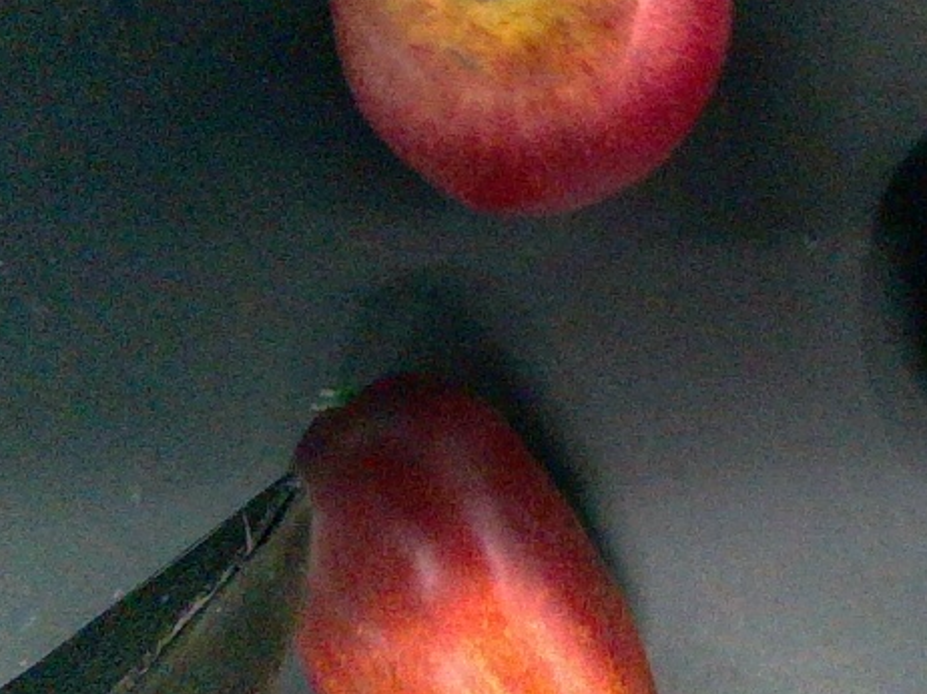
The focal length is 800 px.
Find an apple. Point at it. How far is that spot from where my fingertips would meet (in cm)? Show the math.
Where the fingertips would meet: at (637, 507), depth ≈ 10.0 cm
Apple: at (532, 15), depth ≈ 13.2 cm
Forward = object depth − fingertip depth = 13.2 − 10.0 = 3.2 cm
Right of the fingertips ≈ -1.5 cm
Down from the fingertips ≈ -7.4 cm
Total distance = √(forward² + right² + down²) = √(3.2² + (-1.5)² + (-7.4)²) = 8.2 cm
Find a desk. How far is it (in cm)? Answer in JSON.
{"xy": [111, 237], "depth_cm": 20.1}
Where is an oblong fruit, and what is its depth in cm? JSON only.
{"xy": [474, 620], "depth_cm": 14.9}
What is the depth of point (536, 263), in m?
0.199
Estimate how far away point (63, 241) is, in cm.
20.1
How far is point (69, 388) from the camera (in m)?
0.202
